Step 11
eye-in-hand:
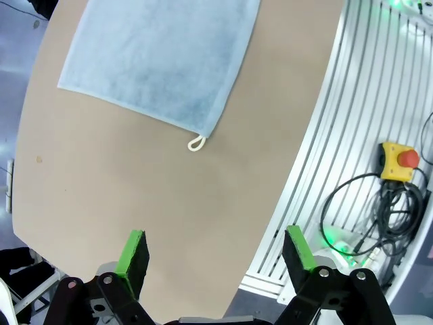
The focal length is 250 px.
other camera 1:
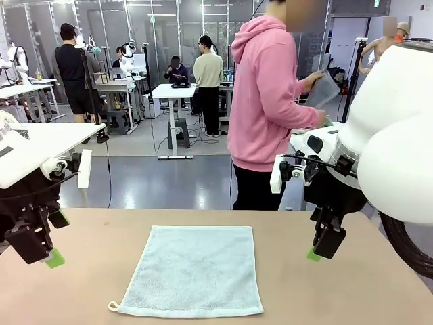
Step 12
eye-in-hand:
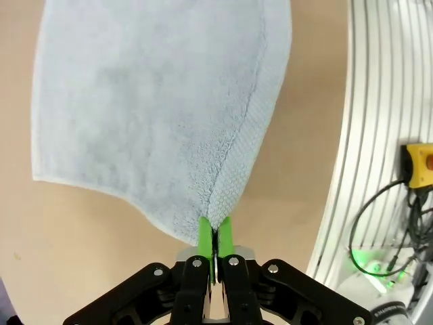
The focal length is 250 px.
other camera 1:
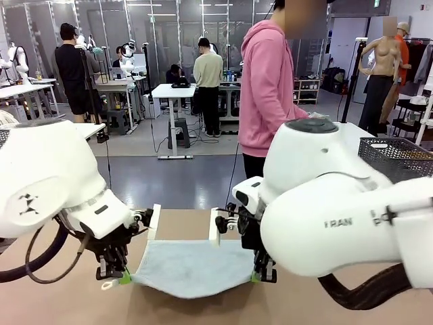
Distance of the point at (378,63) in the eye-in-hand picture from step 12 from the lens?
~35.4 centimeters
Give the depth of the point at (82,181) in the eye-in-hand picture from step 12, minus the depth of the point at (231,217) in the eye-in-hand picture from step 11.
-11.9 centimeters
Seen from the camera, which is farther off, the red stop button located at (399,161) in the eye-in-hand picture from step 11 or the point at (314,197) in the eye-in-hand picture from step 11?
The point at (314,197) in the eye-in-hand picture from step 11
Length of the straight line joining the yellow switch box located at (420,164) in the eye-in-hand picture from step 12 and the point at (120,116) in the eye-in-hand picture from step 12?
~48.0 centimeters
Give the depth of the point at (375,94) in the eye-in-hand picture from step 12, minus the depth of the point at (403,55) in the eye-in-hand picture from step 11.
-6.6 centimeters
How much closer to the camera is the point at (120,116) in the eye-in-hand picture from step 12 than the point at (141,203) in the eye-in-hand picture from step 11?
15.9 centimeters
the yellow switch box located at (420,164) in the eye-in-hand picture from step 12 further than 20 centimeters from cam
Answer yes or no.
Yes
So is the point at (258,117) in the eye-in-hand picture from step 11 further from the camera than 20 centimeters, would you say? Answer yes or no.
Yes
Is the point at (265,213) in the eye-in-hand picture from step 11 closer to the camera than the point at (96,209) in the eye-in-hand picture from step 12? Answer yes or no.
No
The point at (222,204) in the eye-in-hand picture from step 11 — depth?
~40.7 centimeters
